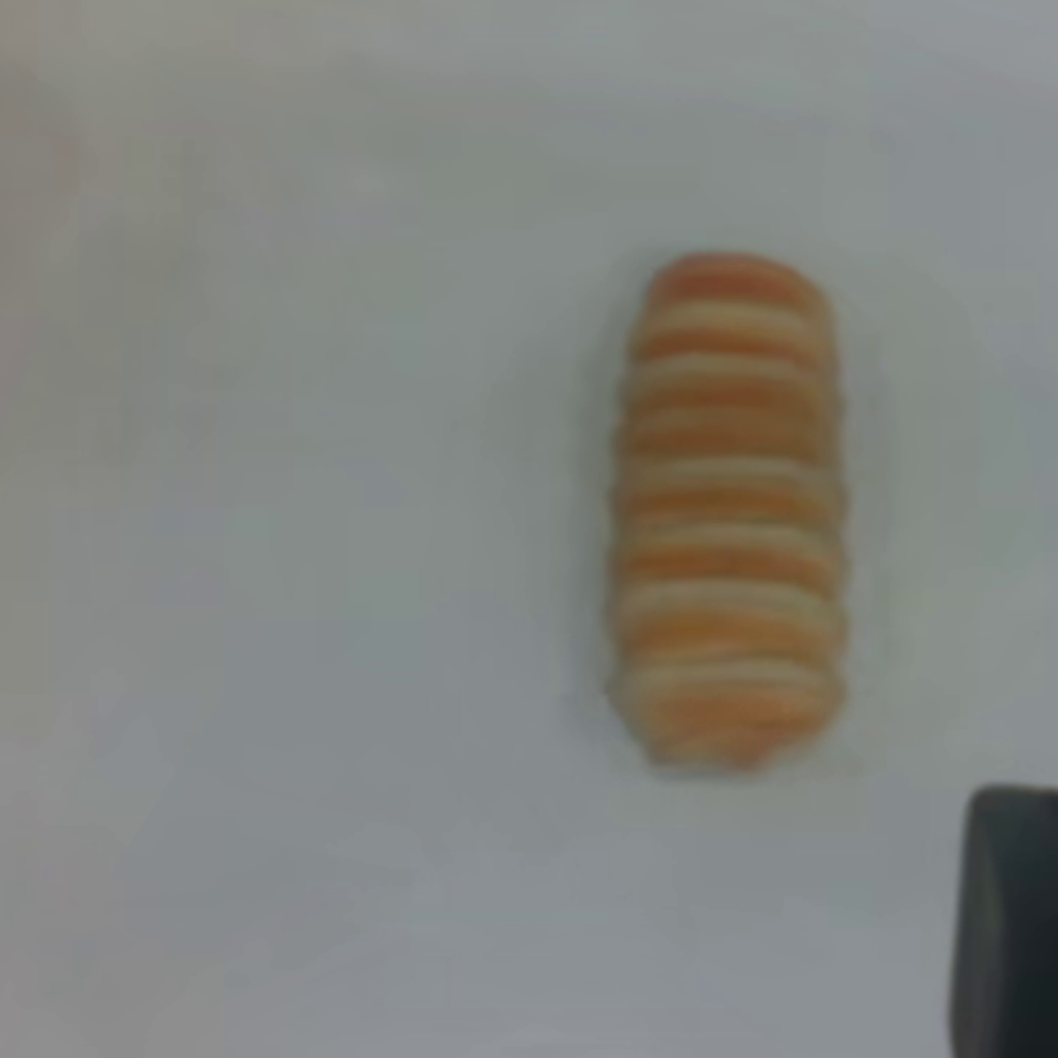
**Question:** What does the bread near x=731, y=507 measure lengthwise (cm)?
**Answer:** 14.4 cm.

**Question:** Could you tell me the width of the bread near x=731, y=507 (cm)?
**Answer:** 6.2 cm.

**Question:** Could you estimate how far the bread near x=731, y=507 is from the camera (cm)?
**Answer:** 46.2 cm.

